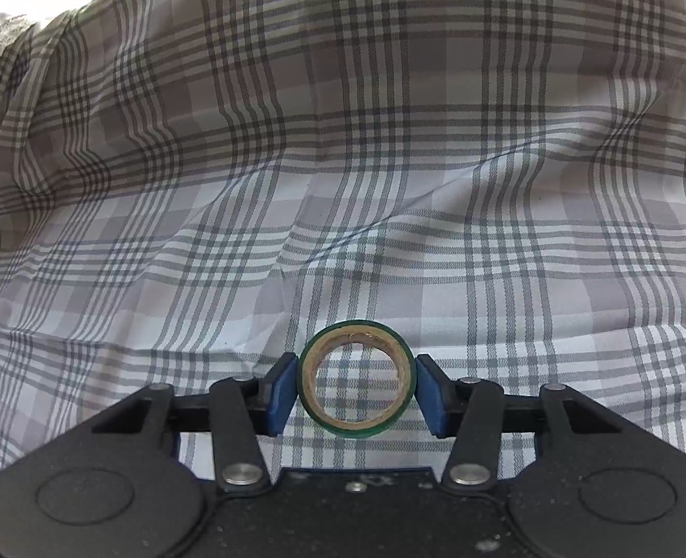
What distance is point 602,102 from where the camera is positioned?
0.21 metres

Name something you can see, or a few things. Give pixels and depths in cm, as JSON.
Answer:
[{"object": "green tape roll", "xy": [357, 380], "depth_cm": 19.6}, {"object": "plaid cloth", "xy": [348, 160], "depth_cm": 27.8}]

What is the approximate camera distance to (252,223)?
27.0 cm

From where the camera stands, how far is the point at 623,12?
0.546 ft

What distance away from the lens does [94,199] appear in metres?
0.33

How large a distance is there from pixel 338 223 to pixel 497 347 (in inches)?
5.07

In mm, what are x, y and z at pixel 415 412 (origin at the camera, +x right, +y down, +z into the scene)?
(35, 66, 182)

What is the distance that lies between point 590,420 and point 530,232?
18.1 centimetres

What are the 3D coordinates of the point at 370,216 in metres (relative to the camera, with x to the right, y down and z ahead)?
(0.018, -0.041, 0.253)

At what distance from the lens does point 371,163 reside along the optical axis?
273 mm

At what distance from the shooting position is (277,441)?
0.19m

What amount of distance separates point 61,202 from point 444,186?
39.9 centimetres

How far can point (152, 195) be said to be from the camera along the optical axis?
31.2 cm

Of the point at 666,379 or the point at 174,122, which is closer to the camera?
the point at 666,379

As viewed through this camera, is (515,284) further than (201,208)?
No

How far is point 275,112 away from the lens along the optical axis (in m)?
0.27

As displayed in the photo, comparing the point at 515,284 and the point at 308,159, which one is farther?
the point at 308,159

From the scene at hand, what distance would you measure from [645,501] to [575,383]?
0.491 ft
